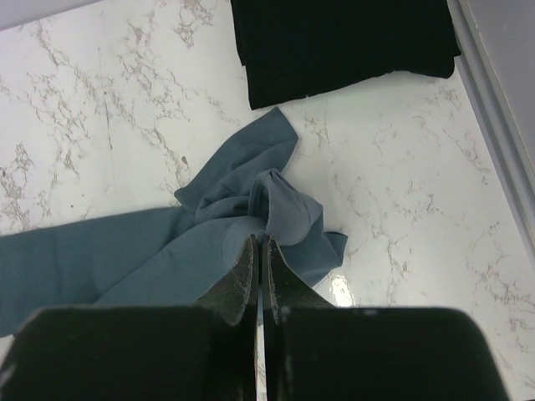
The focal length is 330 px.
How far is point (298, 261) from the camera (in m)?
0.388
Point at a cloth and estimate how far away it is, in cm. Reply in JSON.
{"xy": [303, 48], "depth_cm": 43.3}
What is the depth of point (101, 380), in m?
0.030
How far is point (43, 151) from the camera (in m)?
0.510
